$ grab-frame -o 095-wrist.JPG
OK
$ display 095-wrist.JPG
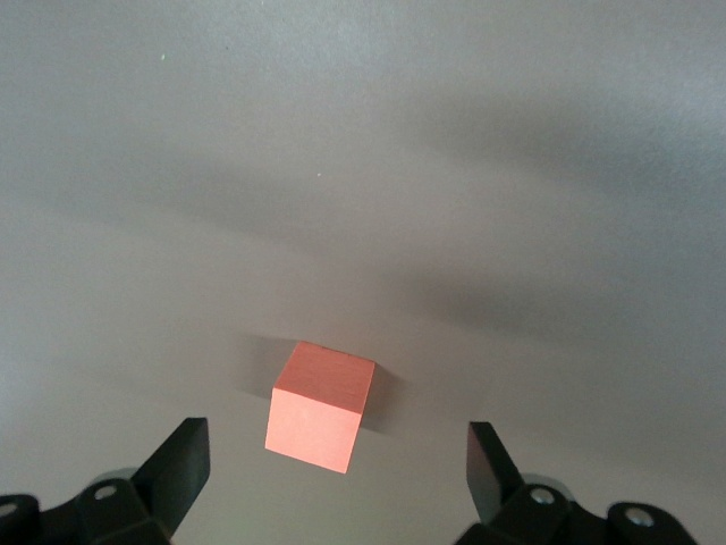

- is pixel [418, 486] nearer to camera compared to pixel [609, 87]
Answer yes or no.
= no
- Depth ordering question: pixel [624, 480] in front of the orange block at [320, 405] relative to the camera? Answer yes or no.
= no
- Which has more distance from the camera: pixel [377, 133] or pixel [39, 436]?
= pixel [39, 436]
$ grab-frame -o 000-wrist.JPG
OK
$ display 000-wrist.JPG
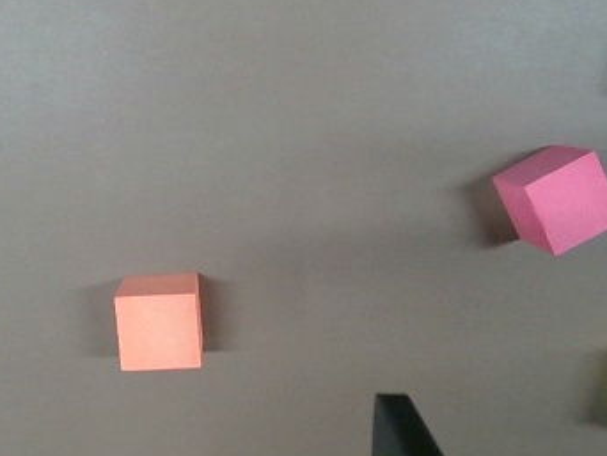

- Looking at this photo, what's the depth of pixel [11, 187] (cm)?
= 55
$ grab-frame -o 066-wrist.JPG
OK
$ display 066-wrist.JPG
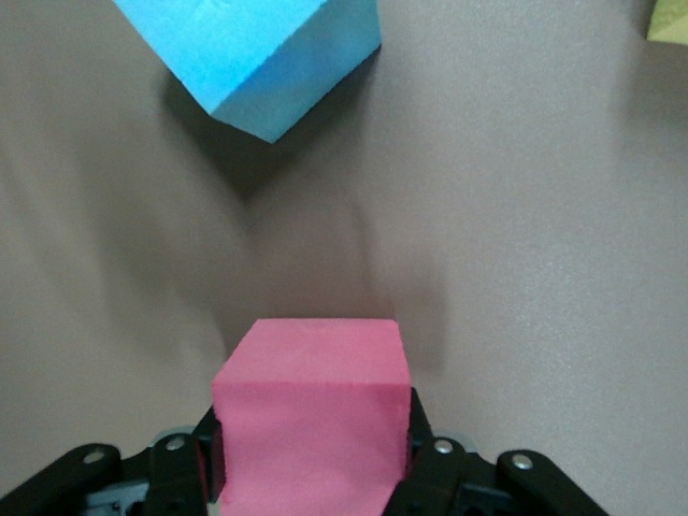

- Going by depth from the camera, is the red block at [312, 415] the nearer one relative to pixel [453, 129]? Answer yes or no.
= yes
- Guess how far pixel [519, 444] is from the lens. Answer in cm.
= 17
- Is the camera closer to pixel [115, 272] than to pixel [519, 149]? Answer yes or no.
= no
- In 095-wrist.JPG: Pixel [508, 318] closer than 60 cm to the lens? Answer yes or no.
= yes
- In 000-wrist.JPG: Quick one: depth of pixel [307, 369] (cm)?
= 61
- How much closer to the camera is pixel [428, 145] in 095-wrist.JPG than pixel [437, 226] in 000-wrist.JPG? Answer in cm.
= 33
